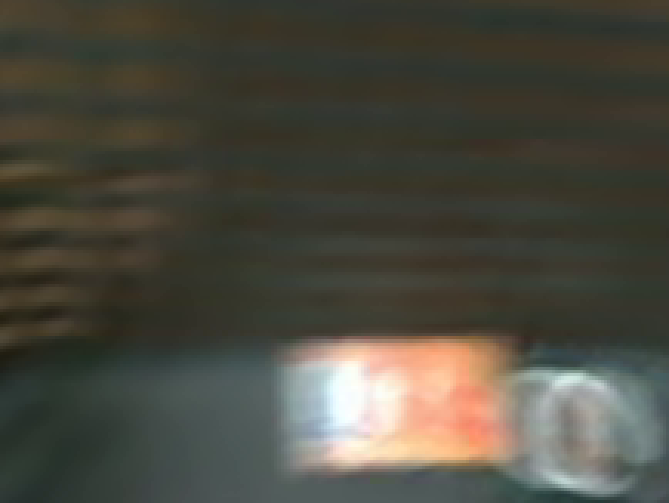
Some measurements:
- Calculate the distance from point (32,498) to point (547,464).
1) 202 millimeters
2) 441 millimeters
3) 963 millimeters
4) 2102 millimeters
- 1
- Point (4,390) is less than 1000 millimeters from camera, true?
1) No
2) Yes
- 2
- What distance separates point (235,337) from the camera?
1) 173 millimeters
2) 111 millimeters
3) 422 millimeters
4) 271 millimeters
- 3
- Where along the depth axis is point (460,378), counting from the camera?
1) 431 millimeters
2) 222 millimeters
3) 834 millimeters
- 1
